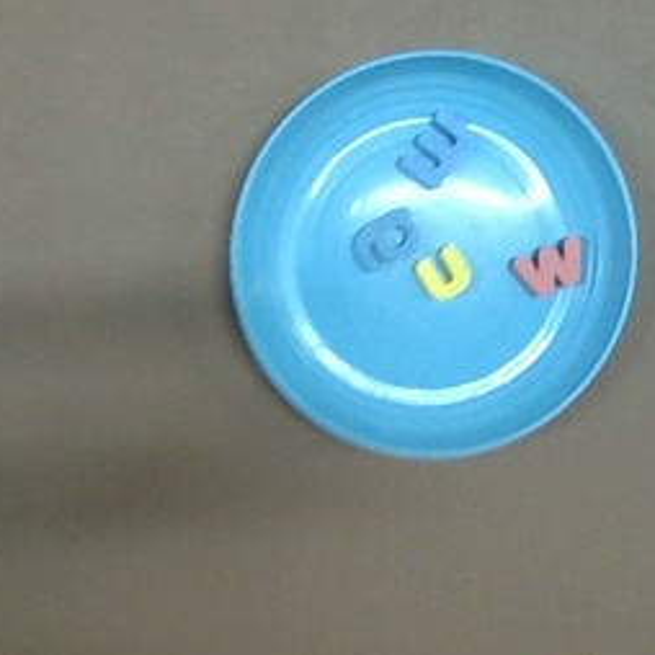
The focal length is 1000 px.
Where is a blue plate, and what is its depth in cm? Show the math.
Pixel: (434, 233)
Opposite edges: (230, 255), (635, 255)
Apparent span = 635 - 230 = 405 px
Actual span ~ 19.8 cm
Distance from the camera = focal length * actual span / apparent span = 1000 * 19.8 / 405 = 48.9 cm
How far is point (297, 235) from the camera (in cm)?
49.6
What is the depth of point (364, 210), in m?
0.498
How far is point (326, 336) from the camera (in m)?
0.503
